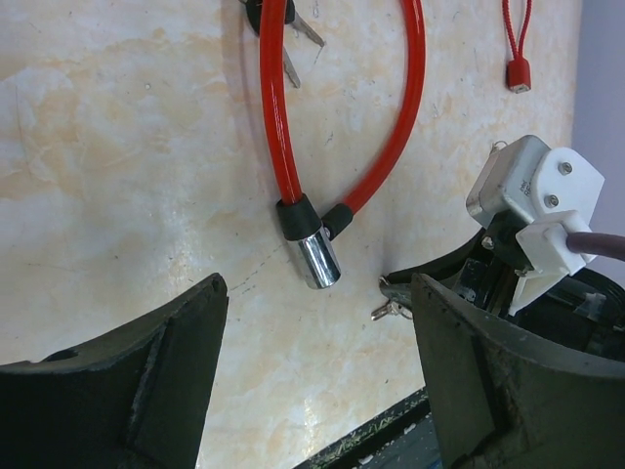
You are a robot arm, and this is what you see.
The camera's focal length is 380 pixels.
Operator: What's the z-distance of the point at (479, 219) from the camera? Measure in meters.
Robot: ~0.170 meters
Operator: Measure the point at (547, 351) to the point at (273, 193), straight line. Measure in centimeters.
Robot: ~18.2 centimeters
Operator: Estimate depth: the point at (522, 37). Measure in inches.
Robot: ~18.0 inches
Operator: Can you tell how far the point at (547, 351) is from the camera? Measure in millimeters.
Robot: ~76 millimeters
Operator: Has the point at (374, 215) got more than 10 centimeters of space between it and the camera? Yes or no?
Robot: yes
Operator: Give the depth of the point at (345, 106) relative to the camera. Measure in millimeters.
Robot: ~271 millimeters
